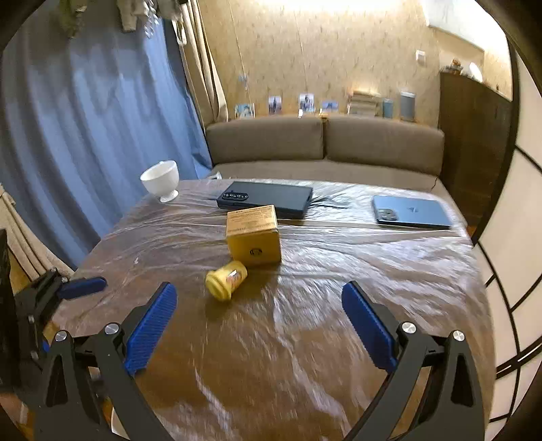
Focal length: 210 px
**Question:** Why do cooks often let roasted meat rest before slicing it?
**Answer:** Resting helps the meat hold on to more of its juices when it is cut.

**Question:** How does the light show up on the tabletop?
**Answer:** The glossy tabletop shows many bright, streaky reflections.

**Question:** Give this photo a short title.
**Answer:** Robot arms at a shiny table

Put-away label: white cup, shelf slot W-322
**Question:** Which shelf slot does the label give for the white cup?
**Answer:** Slot W-322

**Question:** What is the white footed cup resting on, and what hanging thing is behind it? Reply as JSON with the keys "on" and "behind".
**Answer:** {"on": "table", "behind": "blue curtain"}

**Question:** In this image, is the small yellow jar at x=226, y=279 narrower than 3 inches? Return a boolean.
**Answer:** true

